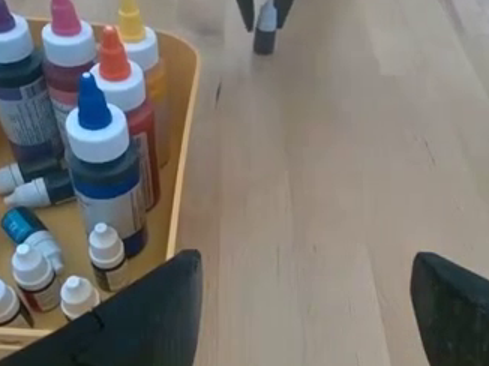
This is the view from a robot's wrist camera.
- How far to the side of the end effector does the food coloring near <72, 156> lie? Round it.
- Just about 10 centimeters to the left.
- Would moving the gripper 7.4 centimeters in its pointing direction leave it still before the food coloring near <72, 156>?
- yes
